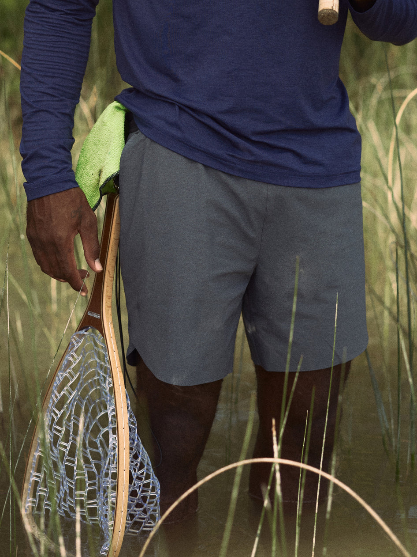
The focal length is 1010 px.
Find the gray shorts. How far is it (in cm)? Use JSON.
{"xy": [236, 267], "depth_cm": 161.0}
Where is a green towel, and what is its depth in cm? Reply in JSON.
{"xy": [102, 155], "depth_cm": 162.5}
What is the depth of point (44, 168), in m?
1.580
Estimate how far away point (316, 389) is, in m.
1.757
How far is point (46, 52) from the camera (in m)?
1.594
